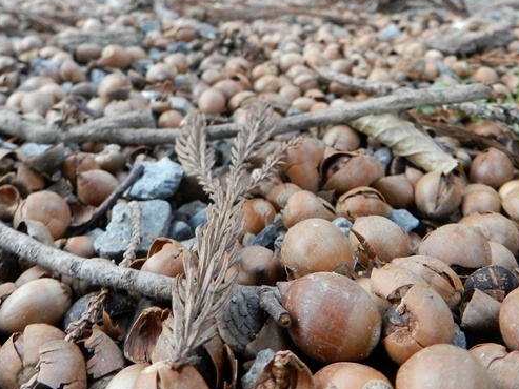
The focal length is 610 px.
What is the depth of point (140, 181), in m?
0.158
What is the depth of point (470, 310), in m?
0.114
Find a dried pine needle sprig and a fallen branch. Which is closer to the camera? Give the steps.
Dried pine needle sprig: at (218, 226), depth ≈ 10.5 cm
Fallen branch: at (160, 138), depth ≈ 17.5 cm
Depths: 10.5 < 17.5
Closer: dried pine needle sprig
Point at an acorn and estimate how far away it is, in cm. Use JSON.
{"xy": [331, 318], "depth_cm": 10.4}
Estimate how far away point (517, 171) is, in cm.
16.6
